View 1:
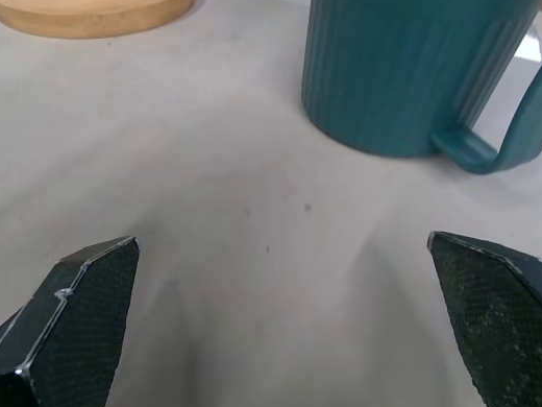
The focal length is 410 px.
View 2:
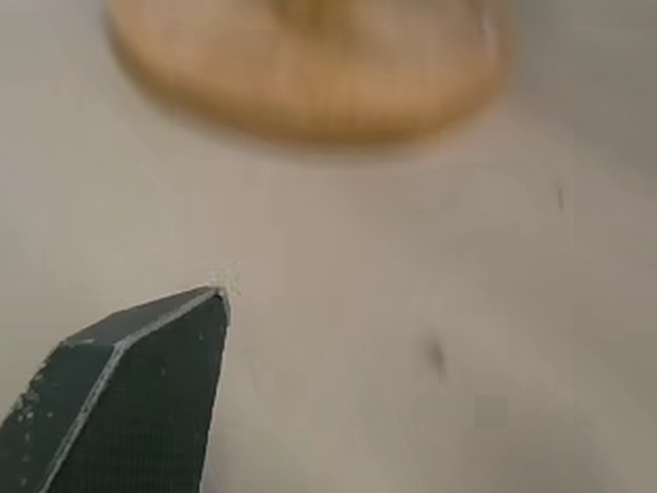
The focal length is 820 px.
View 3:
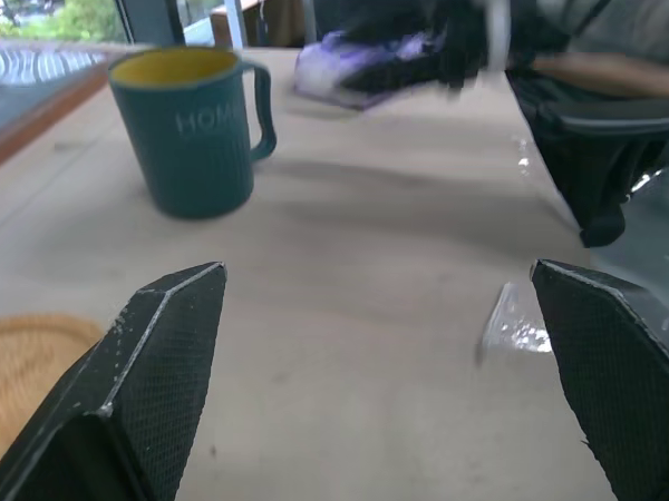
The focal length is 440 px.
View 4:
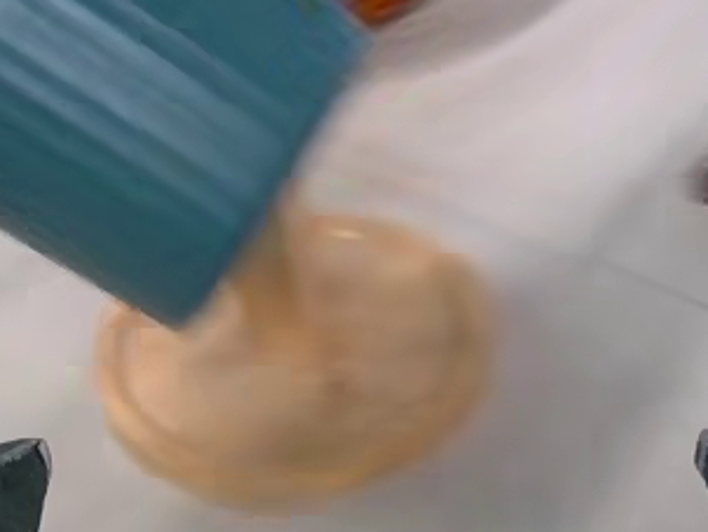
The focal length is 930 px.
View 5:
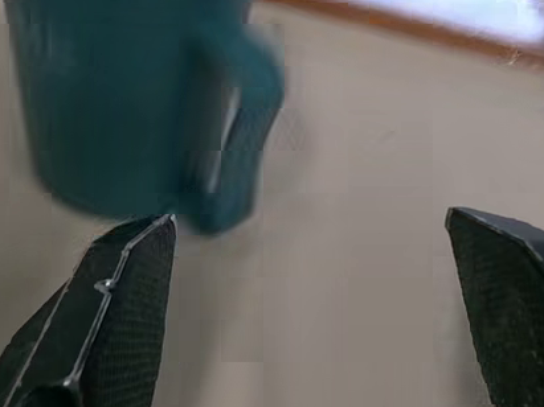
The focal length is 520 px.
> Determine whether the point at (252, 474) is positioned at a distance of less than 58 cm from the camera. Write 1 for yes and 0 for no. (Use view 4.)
1
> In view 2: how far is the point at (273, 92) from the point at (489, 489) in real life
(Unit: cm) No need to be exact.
approx 12 cm
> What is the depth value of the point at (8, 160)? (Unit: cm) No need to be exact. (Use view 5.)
The point at (8, 160) sits about 18 cm away.
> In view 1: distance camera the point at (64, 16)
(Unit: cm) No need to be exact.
20 cm.
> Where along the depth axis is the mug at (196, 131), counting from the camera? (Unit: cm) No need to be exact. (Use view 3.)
It's about 25 cm away.
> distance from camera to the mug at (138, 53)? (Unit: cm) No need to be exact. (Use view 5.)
13 cm or so.
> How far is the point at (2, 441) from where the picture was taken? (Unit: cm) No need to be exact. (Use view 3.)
It's about 17 cm away.
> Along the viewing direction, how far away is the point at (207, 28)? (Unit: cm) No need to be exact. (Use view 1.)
23 cm or so.
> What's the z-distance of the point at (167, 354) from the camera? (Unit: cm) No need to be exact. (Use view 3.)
The camera is 7 cm from the point at (167, 354).
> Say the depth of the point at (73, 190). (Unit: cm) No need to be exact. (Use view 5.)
Approximately 17 cm.
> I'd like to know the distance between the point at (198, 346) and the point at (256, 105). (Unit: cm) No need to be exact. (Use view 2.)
It comes to 13 cm.
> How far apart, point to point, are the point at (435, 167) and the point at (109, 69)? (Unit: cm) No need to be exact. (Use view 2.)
I get 9 cm.
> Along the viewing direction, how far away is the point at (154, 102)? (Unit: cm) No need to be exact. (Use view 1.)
Approximately 18 cm.
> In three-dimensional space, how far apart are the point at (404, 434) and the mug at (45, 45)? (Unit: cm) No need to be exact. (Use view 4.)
They're about 14 cm apart.
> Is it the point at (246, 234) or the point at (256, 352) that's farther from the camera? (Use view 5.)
The point at (246, 234).
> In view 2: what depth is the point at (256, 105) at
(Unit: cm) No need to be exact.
Approximately 21 cm.
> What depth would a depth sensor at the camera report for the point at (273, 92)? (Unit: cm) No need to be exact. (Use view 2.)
The camera is 21 cm from the point at (273, 92).
